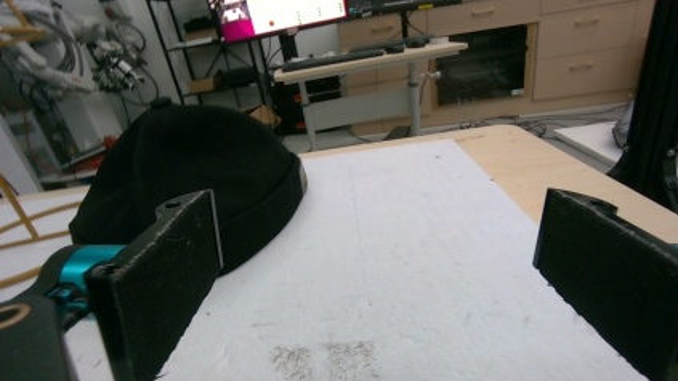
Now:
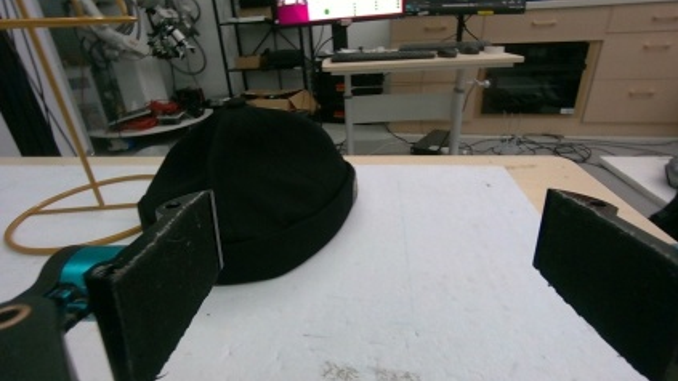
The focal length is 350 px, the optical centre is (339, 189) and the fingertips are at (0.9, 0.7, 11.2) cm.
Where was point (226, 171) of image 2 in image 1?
[157, 174]
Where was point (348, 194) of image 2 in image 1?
[295, 183]
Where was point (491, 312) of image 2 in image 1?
[444, 270]
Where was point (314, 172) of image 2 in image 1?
[255, 164]
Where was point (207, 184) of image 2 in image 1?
[136, 189]
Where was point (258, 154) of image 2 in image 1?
[192, 153]
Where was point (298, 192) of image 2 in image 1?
[239, 185]
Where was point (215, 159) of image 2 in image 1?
[141, 161]
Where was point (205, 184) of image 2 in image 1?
[135, 190]
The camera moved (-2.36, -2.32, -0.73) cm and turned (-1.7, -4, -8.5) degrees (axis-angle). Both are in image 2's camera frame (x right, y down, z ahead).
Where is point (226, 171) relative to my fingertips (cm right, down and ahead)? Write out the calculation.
Match in image 1: (157, 174)
Lens distortion: small
Without the rotation = (157, 174) rotated by (1.7, 4, 8.5) degrees = (191, 140)
Shift in x = 191 − 226 = -35 px
Pixels from centre = 191 − 339 = -148 px
Depth = (focal length × move right − pixels from centre × move ahead) ÷ shift = (350 × (-2.36) − (-148) × (-0.73)) ÷ (-35) = (-826 − 108.04) ÷ (-35) = -934.04 ÷ (-35) = 26.7 cm
Right of the camera = (x − centre x) × depth ÷ focal length = (226 − 339) × 26.7 ÷ 350 = -8.6 cm
Down from the camera = (y − centre y) × depth ÷ focal length = (171 − 189) × 26.7 ÷ 350 = -1.4 cm
Offset = (right, down, depth) − fingertips = (-8.6, -1.4, 26.7) − (0.9, 0.7, 11.2) = (-9.5, -2.1, 15.5) cm
Between the fingers? no
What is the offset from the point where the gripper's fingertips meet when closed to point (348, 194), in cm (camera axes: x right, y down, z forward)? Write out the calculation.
Match in image 1: (295, 183)
Lens distortion: small
Without the rotation = (295, 183) rotated by (1.7, 4, 8.5) degrees = (322, 168)
Shift in x = 322 − 348 = -26 px
Pixels from centre = 322 − 339 = -17 px
Depth = (focal length × move right − pixels from centre × move ahead) ÷ shift = (350 × (-2.36) − (-17) × (-0.73)) ÷ (-26) = (-826 − 12.41) ÷ (-26) = -838.41 ÷ (-26) = 32.2 cm
Right of the camera = (x − centre x) × depth ÷ focal length = (348 − 339) × 32.2 ÷ 350 = 0.8 cm
Down from the camera = (y − centre y) × depth ÷ focal length = (194 − 189) × 32.2 ÷ 350 = 0.5 cm
Offset = (right, down, depth) − fingertips = (0.8, 0.5, 32.2) − (0.9, 0.7, 11.2) = (-0.1, -0.2, 21.0) cm
Between the fingers? no
